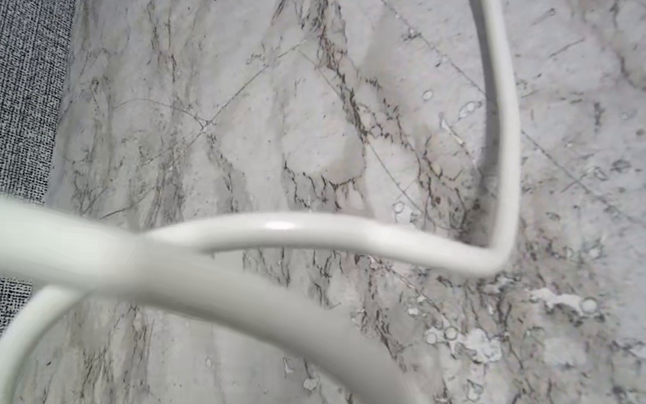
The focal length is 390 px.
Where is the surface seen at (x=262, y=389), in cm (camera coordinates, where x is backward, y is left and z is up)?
(-19.5, 3.3, -9.4)

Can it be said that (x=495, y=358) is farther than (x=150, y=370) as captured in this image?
No

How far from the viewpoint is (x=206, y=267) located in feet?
0.21

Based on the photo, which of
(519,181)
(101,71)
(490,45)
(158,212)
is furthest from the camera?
(101,71)

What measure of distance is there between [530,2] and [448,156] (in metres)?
0.07

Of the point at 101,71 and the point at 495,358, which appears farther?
the point at 101,71

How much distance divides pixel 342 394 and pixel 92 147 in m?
0.35

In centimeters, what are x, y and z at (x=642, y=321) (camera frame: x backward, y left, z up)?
(-13.6, -10.3, -3.7)

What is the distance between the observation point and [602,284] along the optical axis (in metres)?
0.14

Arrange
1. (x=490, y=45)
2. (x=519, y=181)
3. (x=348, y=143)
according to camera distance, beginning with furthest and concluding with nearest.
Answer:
(x=348, y=143) > (x=490, y=45) > (x=519, y=181)

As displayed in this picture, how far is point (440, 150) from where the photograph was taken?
0.631 ft

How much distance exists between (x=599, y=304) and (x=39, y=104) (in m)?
0.58

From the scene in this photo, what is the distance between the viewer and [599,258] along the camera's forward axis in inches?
5.83

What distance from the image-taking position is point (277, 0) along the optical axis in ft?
0.96

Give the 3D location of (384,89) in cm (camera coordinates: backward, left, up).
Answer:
(-22.0, -3.0, 5.3)

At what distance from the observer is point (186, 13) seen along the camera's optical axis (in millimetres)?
357

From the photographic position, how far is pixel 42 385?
12.13 inches

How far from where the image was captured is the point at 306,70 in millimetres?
255

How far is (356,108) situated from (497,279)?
11.1cm

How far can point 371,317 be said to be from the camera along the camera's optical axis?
0.591ft

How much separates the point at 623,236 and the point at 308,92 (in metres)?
0.17

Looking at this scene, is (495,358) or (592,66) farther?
(592,66)

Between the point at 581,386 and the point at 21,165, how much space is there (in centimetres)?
54.5
